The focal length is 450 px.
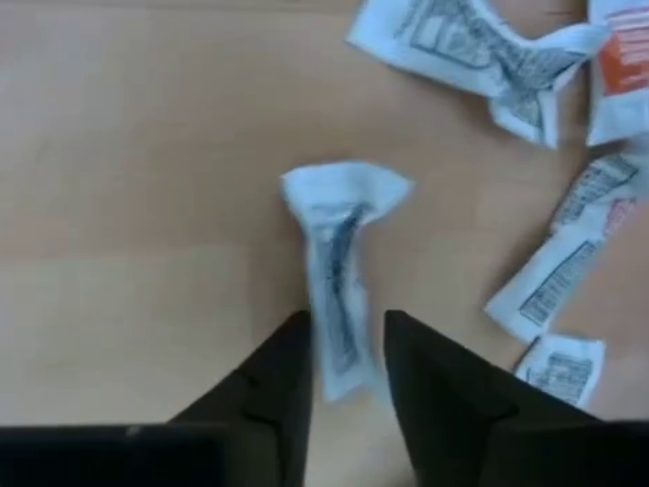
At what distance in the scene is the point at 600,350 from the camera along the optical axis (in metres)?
0.137

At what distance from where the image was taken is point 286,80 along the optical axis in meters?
0.089

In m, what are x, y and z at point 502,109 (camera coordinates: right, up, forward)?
(0.039, 0.029, 0.099)

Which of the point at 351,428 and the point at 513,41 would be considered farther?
the point at 351,428

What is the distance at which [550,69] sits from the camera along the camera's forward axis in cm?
9.8

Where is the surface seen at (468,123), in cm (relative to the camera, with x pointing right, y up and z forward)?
(3.2, 2.7, 10.2)

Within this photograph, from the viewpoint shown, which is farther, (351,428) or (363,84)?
(351,428)

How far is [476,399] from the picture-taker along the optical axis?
0.209ft

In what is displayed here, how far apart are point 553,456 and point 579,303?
0.099 m

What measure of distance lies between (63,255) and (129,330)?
0.86 inches

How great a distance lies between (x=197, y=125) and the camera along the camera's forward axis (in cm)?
8.8

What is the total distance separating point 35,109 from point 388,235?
0.077 meters

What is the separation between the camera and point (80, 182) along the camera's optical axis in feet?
0.280

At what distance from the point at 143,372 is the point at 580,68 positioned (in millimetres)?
123

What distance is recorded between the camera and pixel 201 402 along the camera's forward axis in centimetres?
6.3

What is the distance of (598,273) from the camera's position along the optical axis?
0.418 feet

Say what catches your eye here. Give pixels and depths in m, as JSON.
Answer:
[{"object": "wooden table", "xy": [66, 202], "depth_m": 0.086}]

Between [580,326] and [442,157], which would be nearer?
[442,157]
